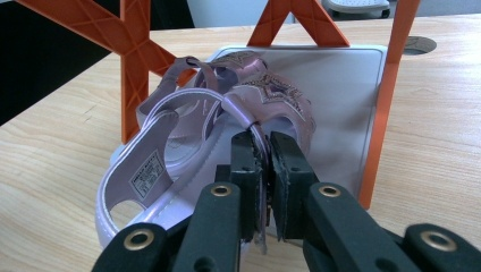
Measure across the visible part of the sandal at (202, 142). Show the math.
Real size: about 12.5 cm
Endpoints: (97, 200), (298, 91)
Size in the image = sqrt((298 - 97)^2 + (200 - 91)^2) = 229 px
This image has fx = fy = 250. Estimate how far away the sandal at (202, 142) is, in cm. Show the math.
Depth = focal length * real size / size in the image = 250 * 12.5 / 229 = 13.6 cm
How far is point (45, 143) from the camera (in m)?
0.326
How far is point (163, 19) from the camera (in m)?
1.592
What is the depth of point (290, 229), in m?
0.078
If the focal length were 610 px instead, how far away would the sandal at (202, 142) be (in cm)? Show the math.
Depth = focal length * real size / size in the image = 610 * 12.5 / 229 = 33.3 cm
